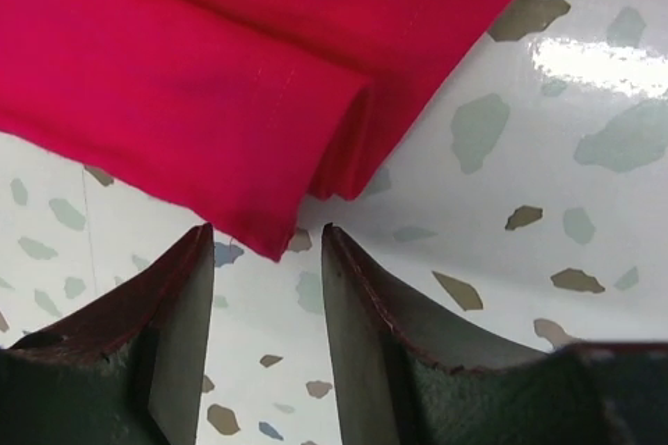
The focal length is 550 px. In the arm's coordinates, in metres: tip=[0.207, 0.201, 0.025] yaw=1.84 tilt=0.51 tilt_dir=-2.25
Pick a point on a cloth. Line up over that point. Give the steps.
Cloth: at (221, 18)
Where the gripper would land: (273, 227)
Offset right in the picture ≈ -0.013 m
Offset up in the picture ≈ 0.057 m
Picture right, in the arm's axes = (cos(yaw), sin(yaw)) = (cos(1.84), sin(1.84)) = (-0.266, 0.964)
Picture up, in the arm's axes = (-sin(yaw), cos(yaw)) = (-0.964, -0.266)
Move = offset right * picture right + offset up * picture up = -0.013 * (-0.266, 0.964) + 0.057 * (-0.964, -0.266) = (-0.051, -0.028) m
Target = tip + move = (0.207, 0.201) + (-0.051, -0.028) = (0.156, 0.173) m
Distance to move = sqrt((-0.051)^2 + (-0.028)^2) = 0.058 m
Lined up to begin with (within 0.02 m)? 0.058 >= 0.02, so no
